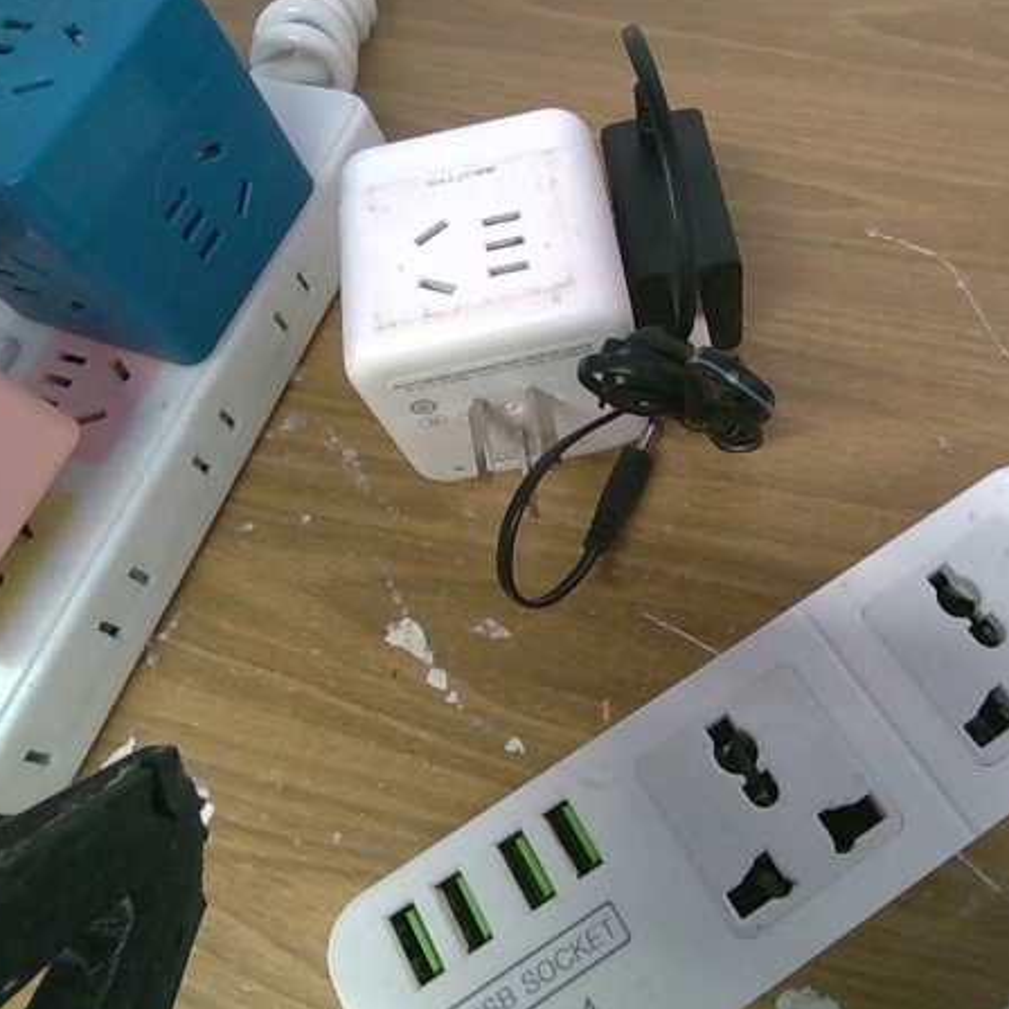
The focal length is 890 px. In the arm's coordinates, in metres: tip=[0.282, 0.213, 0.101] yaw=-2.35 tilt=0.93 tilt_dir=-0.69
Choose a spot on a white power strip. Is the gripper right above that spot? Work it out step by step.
White power strip: at (699, 850)
Spot straight below the gripper: (665, 842)
Error right in the picture ≈ 0.006 m
Error up in the picture ≈ -0.001 m
Picture right, in the arm's axes = (cos(yaw), sin(yaw)) = (cos(-2.35), sin(-2.35)) = (-0.703, -0.711)
Picture up, in the arm's axes = (-sin(yaw), cos(yaw)) = (0.711, -0.703)
Move = error right · picture right + error up · picture up = 0.006 · (-0.703, -0.711) + (-0.001) · (0.711, -0.703) = (-0.005, -0.004) m
Target = tip + move = (0.282, 0.213) + (-0.005, -0.004) = (0.277, 0.209) m
Distance to move = √((-0.005)² + (-0.004)²) = 0.006 m
Lined up (within 0.02 m)? 0.006 < 0.02, so yes
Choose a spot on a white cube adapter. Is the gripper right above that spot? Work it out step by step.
White cube adapter: at (485, 284)
Spot straight below the gripper: (665, 842)
Error right in the picture ≈ -0.029 m
Error up in the picture ≈ 0.098 m
Picture right, in the arm's axes = (cos(yaw), sin(yaw)) = (cos(-2.35), sin(-2.35)) = (-0.703, -0.711)
Picture up, in the arm's axes = (-sin(yaw), cos(yaw)) = (0.711, -0.703)
Move = error right · picture right + error up · picture up = -0.029 · (-0.703, -0.711) + 0.098 · (0.711, -0.703) = (0.090, -0.048) m
Target = tip + move = (0.282, 0.213) + (0.090, -0.048) = (0.372, 0.165) m
Distance to move = √(0.090² + (-0.048)²) = 0.102 m
Lined up (within 0.02 m)? 0.102 ≥ 0.02, so no
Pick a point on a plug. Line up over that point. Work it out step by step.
Plug: at (95, 161)
Spot straight below the gripper: (665, 842)
Error right in the picture ≈ -0.098 m
Error up in the picture ≈ 0.116 m
Picture right, in the arm's axes = (cos(yaw), sin(yaw)) = (cos(-2.35), sin(-2.35)) = (-0.703, -0.711)
Picture up, in the arm's axes = (-sin(yaw), cos(yaw)) = (0.711, -0.703)
Move = error right · picture right + error up · picture up = -0.098 · (-0.703, -0.711) + 0.116 · (0.711, -0.703) = (0.151, -0.012) m
Target = tip + move = (0.282, 0.213) + (0.151, -0.012) = (0.433, 0.201) m
Distance to move = √(0.151² + (-0.012)²) = 0.151 m
Lined up before moving (within 0.02 m)? 0.151 ≥ 0.02, so no
